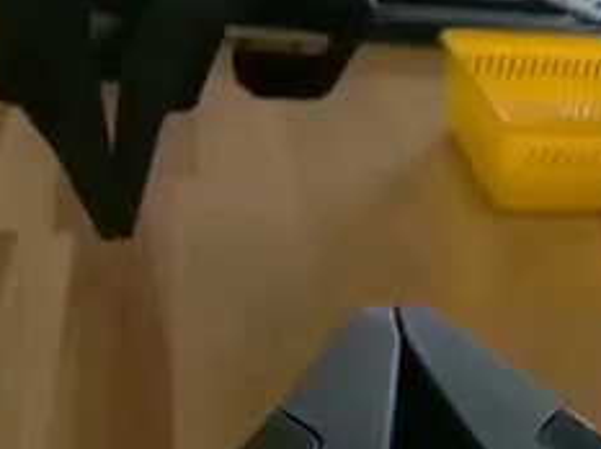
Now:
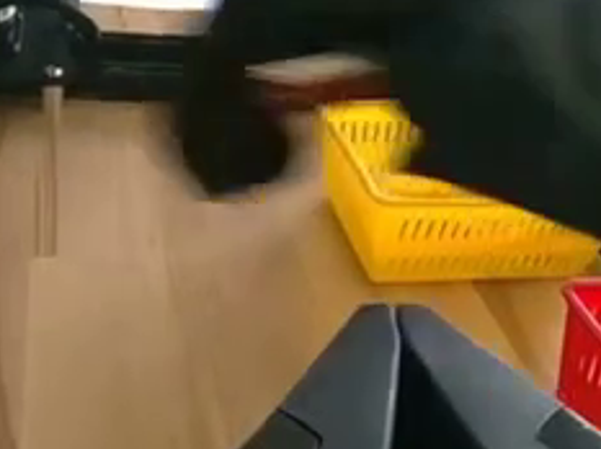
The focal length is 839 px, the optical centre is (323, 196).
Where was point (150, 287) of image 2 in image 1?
[285, 207]
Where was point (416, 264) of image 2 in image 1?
[542, 192]
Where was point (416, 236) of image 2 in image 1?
[542, 164]
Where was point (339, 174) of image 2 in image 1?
[465, 102]
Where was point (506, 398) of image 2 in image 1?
on the gripper
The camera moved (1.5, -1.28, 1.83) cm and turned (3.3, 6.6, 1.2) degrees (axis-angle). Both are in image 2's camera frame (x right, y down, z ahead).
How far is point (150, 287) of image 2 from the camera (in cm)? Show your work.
Match in image 1: (285, 207)
Lens distortion: small
Without the rotation = (285, 207) rotated by (-3.3, -6.6, -1.2) degrees = (188, 258)
Shift in x = 188 - 150 = 38 px
Pixels from centre = 188 - 323 = -135 px
Depth = (focal length · move right - pixels from centre · move ahead) / shift = (839 · 1.5 - (-135) · 1.83) / 38 = (1258.5 - (-247.05)) / 38 = 1505.55 / 38 = 39.6 cm
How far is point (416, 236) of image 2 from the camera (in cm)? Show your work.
Match in image 1: (542, 164)
Lens distortion: small
Without the rotation = (542, 164) rotated by (-3.3, -6.6, -1.2) degrees = (441, 209)
Shift in y = 209 - 236 = -27 px
Pixels from centre = 209 - 196 = 13 px
Depth = (focal length · move down - pixels from centre · move ahead) / shift = (839 · (-1.28) - 13 · 1.83) / (-27) = (-1073.92 - 23.79) / (-27) = -1097.71 / (-27) = 40.7 cm
